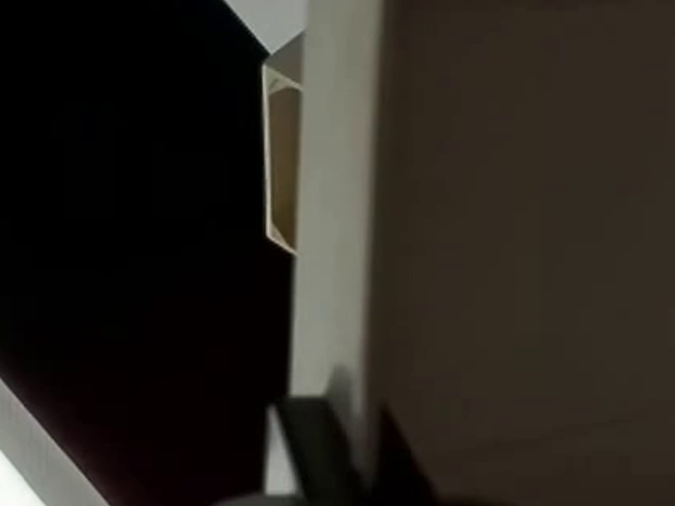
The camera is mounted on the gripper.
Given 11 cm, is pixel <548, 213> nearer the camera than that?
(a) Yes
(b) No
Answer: b
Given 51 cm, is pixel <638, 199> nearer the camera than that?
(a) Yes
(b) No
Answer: a
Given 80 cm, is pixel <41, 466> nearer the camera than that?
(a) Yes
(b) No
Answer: b
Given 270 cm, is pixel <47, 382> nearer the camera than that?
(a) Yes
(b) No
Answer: a
